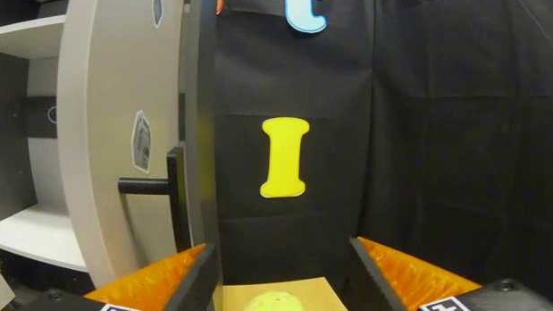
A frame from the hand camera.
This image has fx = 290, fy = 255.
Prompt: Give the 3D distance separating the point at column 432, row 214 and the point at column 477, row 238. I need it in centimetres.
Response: Estimated: 19.2cm.

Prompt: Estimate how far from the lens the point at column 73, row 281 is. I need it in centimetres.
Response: That's 54.5cm.

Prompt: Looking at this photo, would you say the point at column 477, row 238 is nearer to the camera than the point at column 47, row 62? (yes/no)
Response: no

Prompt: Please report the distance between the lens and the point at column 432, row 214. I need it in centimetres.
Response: Depth: 81.5cm.

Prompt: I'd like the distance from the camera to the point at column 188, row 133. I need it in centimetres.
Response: The depth is 33.3cm.

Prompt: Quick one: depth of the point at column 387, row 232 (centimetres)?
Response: The point at column 387, row 232 sits about 101.1cm away.

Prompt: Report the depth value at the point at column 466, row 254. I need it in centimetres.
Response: 68.0cm.

